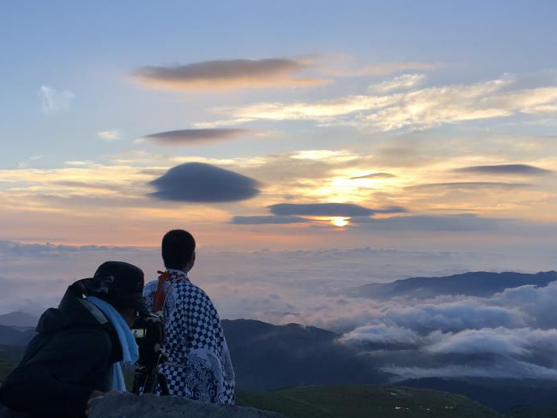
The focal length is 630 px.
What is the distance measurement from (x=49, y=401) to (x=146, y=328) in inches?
95.9

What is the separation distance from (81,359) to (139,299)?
783mm

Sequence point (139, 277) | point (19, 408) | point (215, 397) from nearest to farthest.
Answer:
1. point (19, 408)
2. point (139, 277)
3. point (215, 397)

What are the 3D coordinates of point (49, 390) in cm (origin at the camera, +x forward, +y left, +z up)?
(450, 166, -132)

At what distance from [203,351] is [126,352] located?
2277 millimetres

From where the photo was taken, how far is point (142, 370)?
7.17 meters

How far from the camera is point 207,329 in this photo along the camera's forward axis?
7298 mm

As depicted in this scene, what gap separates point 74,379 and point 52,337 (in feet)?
1.20

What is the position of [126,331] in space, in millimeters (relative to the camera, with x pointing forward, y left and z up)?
(5075, 1238, -998)

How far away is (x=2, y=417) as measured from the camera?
4.73 meters

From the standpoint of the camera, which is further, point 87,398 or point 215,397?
point 215,397

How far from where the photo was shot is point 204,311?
7.32 metres

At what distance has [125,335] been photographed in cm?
507

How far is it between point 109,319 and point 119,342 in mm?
209

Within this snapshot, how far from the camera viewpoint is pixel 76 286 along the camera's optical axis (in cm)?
509

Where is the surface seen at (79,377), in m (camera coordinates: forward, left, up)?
(4.74, 1.51, -1.28)

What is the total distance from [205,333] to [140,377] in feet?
2.99

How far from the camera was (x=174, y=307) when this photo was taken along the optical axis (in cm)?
741

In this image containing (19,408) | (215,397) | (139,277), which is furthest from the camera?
(215,397)

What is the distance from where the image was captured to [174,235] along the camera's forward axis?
783 centimetres

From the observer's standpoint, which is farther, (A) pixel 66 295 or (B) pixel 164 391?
(B) pixel 164 391

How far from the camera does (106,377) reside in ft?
16.8
